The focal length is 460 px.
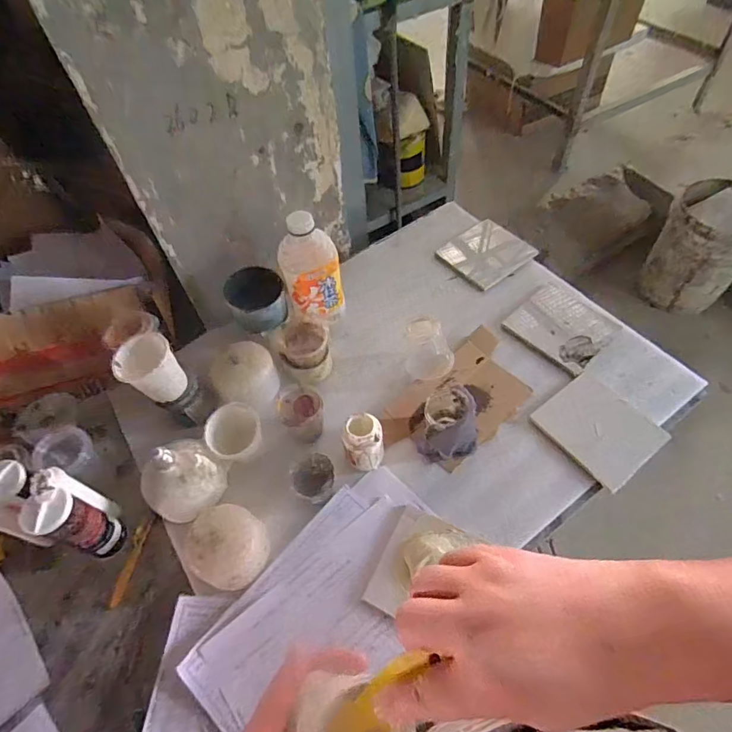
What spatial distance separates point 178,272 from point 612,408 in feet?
2.39

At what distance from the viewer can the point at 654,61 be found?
1763 mm

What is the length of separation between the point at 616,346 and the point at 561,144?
1.17 metres

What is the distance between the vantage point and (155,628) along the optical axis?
58.8 cm

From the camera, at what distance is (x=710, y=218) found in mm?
1320

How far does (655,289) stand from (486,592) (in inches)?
66.90

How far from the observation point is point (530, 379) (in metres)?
0.74

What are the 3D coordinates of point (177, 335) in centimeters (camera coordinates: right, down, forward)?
(-36.6, -5.8, 89.6)

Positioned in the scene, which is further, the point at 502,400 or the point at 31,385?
the point at 31,385

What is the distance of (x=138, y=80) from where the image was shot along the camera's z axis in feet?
1.86

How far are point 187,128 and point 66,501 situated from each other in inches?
19.92

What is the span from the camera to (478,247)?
2.917ft

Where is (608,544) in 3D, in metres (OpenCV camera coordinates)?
(0.574, 0.423, 1.090)

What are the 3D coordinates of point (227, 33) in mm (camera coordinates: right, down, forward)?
(-175, -419, 581)

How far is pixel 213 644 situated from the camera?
0.56 metres

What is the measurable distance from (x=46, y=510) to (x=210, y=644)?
0.25 m

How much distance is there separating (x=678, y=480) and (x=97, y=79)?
1.56 meters

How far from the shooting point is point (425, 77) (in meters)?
1.30

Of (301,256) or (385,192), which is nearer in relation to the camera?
(301,256)

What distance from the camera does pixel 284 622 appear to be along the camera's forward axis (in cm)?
56.6

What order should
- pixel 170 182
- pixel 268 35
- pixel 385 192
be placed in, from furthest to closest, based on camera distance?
1. pixel 385 192
2. pixel 170 182
3. pixel 268 35

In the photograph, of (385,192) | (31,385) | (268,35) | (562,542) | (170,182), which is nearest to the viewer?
(268,35)

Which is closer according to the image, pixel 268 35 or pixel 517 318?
pixel 268 35
